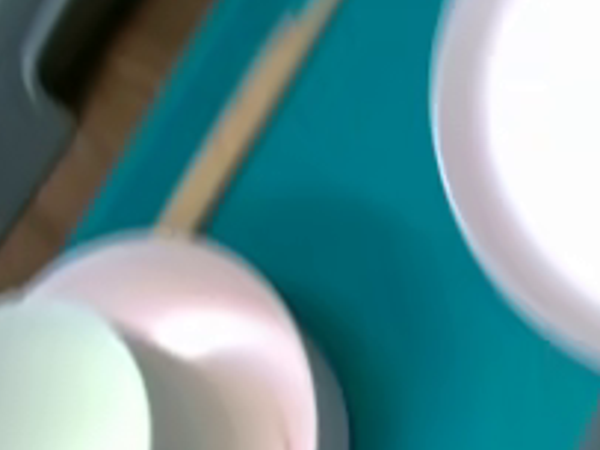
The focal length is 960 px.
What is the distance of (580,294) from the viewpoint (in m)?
0.267

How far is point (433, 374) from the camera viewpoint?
296 millimetres

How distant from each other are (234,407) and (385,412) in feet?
0.195

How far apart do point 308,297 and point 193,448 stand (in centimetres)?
9.4

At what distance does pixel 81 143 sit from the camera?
0.391m

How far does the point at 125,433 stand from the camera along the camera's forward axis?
0.232m

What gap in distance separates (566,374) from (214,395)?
0.101 metres

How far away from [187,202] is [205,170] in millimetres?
13

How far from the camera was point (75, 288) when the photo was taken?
0.308 meters

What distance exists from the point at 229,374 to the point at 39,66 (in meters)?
0.151

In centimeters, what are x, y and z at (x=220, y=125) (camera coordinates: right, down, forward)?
(-2.5, -3.4, 35.3)

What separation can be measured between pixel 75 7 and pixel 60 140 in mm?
49

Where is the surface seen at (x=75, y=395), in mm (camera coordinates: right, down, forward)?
(-51, 40, 242)

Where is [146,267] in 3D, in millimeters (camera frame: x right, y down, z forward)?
(-42, 13, 299)

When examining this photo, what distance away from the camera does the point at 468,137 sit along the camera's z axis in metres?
0.294

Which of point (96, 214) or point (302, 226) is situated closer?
point (302, 226)

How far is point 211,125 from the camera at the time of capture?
35.7 centimetres

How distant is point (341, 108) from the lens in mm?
339

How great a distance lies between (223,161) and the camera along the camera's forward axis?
1.145 feet

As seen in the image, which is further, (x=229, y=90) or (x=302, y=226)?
(x=229, y=90)
